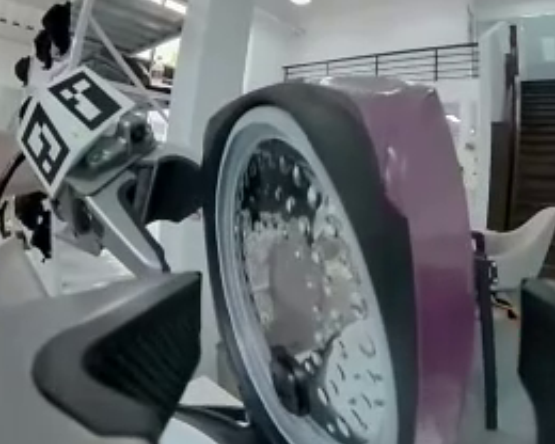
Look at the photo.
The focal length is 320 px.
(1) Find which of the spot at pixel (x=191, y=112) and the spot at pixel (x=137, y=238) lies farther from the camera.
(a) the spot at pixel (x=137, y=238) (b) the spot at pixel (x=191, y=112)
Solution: (b)
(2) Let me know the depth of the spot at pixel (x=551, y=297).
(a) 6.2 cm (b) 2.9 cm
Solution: (a)
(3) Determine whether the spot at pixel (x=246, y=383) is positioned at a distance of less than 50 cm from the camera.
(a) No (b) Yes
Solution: (b)
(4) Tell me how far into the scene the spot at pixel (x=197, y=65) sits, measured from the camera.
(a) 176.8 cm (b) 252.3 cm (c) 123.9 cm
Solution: (c)
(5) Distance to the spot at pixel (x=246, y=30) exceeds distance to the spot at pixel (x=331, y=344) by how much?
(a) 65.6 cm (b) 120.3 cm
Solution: (b)
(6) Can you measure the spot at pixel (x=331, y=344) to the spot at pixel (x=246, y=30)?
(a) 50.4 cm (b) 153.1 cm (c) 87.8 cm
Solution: (b)
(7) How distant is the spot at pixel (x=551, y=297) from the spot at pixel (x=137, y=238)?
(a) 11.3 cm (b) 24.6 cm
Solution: (b)
